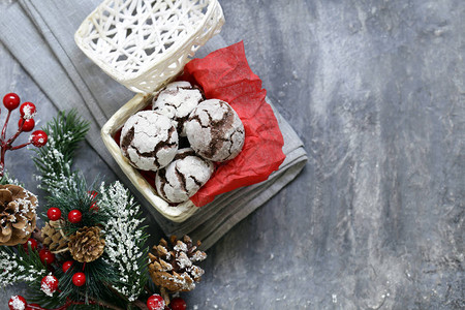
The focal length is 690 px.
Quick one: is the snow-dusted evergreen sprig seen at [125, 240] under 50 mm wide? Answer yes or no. Yes
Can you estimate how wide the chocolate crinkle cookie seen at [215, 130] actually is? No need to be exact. Approx. 52 mm
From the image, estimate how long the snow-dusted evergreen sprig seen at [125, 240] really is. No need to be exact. Approx. 98 mm
